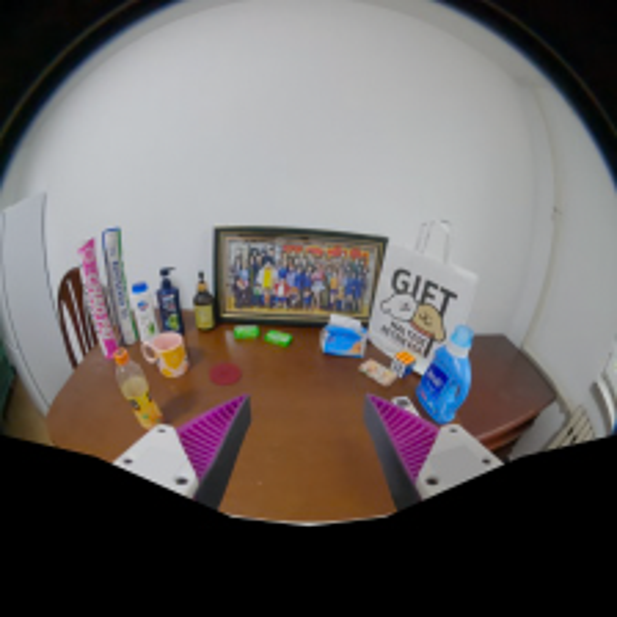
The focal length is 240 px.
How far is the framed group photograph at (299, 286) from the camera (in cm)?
87.0
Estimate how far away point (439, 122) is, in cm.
66.3
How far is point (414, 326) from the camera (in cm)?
68.4
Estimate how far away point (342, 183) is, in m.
0.782
